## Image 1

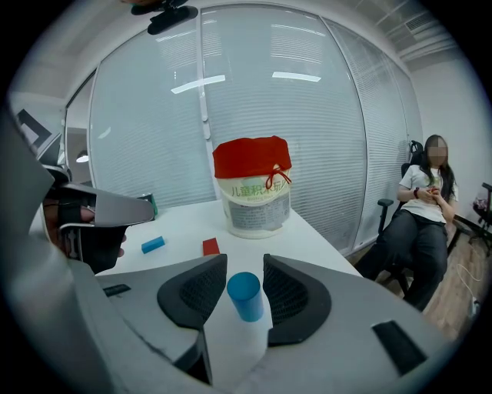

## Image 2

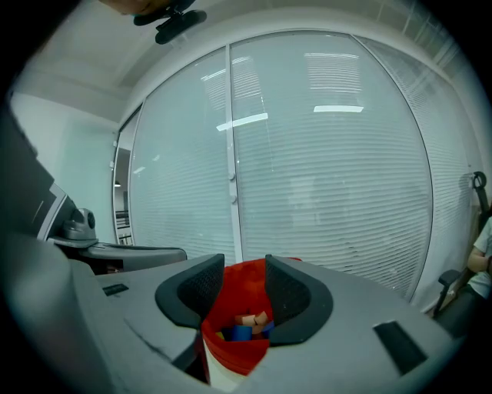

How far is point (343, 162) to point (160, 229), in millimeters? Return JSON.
{"answer_mm": 1008}
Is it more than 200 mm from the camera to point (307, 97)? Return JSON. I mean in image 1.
{"answer": true}
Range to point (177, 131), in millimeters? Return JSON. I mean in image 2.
{"answer_mm": 604}
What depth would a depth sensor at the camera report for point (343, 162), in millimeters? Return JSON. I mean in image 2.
{"answer_mm": 347}
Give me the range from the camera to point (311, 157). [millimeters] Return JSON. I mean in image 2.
{"answer_mm": 385}
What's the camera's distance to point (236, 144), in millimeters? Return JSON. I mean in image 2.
{"answer_mm": 478}
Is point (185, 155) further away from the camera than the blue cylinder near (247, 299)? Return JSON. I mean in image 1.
{"answer": true}
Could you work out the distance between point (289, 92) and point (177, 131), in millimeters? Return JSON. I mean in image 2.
{"answer_mm": 660}
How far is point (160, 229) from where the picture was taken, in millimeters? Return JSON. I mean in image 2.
{"answer_mm": 633}
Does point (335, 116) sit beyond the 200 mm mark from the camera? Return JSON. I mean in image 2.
{"answer": true}
